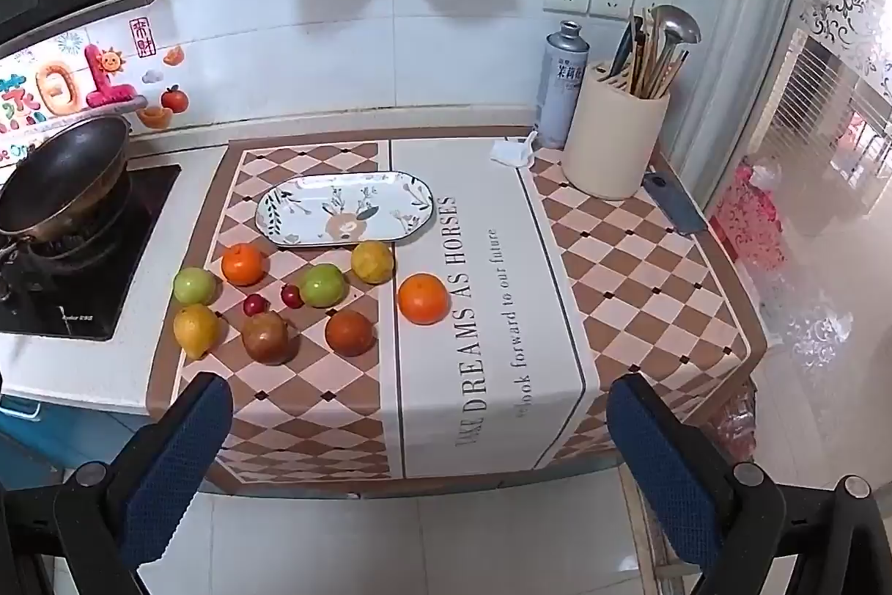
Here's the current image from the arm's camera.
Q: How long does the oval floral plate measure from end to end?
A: 11.0 inches
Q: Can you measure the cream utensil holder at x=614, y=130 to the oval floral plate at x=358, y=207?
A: 16.7 inches
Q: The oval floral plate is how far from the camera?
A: 28.0 inches
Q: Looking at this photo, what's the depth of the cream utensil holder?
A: 25.4 inches
